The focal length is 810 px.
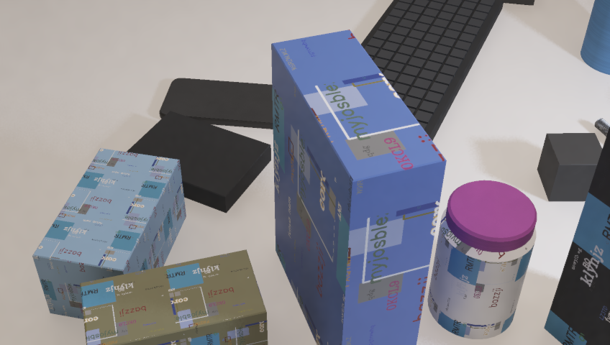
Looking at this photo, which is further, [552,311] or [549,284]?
[549,284]

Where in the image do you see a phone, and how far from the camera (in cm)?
(221,102), 87.6 cm

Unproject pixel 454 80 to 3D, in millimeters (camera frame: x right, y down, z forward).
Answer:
(167, -103, 902)

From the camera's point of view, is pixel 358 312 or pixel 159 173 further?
pixel 159 173

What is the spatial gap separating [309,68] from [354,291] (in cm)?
15.4

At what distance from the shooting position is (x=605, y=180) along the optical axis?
543 millimetres

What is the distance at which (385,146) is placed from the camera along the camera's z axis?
1.614 ft

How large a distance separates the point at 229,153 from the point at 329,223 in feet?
0.911

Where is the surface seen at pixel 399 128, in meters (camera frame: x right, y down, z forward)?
(0.059, -0.028, 0.505)

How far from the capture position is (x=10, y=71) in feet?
3.056

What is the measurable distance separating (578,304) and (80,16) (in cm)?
70.7

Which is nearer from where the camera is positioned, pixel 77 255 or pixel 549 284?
pixel 77 255

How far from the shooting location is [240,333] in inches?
22.97

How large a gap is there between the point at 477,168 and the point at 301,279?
0.256 metres

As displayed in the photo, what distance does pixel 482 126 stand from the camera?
86.1cm

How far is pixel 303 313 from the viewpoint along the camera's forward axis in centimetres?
66.6

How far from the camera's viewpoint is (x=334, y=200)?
1.675 feet

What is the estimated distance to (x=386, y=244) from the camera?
51.5 centimetres
